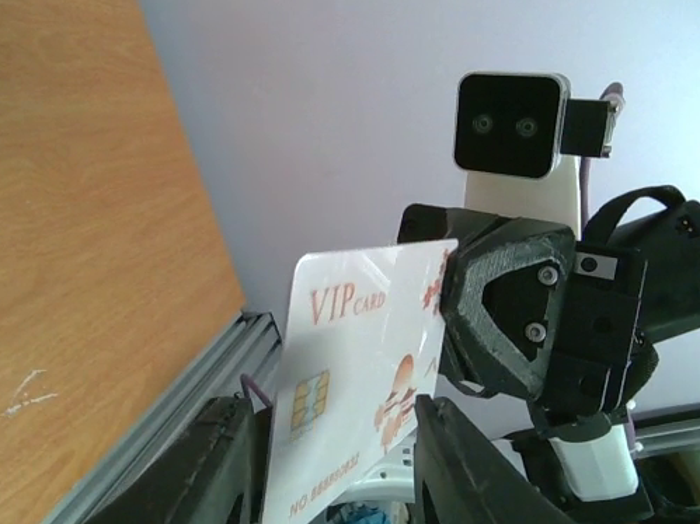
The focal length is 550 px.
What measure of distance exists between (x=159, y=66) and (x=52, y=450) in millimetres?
466

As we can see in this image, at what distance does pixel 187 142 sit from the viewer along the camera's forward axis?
0.691 meters

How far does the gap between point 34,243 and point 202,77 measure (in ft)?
1.218

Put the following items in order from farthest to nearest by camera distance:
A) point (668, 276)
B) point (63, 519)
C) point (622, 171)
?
point (622, 171), point (63, 519), point (668, 276)

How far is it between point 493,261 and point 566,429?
22.1 centimetres

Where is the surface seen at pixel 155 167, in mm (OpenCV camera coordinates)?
(-216, -105, 596)

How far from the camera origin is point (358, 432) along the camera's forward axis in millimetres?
121

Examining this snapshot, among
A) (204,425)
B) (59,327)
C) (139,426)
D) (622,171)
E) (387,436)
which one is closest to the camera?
(204,425)

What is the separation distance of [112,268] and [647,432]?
672 millimetres

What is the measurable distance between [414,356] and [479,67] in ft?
1.920

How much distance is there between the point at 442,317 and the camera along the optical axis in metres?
0.159

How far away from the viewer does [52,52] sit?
473 millimetres

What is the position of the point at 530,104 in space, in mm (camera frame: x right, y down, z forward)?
(72, -63, 217)

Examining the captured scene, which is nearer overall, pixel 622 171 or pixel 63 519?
pixel 63 519

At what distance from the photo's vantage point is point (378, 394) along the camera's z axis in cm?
12.7

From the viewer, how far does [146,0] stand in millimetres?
678

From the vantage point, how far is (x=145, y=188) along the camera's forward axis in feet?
1.865

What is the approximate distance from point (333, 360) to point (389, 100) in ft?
2.024

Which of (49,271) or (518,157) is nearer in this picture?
(518,157)

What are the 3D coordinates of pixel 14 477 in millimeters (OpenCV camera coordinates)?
(-215, 138, 349)

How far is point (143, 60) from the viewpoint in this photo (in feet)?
2.042

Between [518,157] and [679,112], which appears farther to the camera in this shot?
[679,112]

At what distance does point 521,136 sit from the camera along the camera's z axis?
0.223 meters
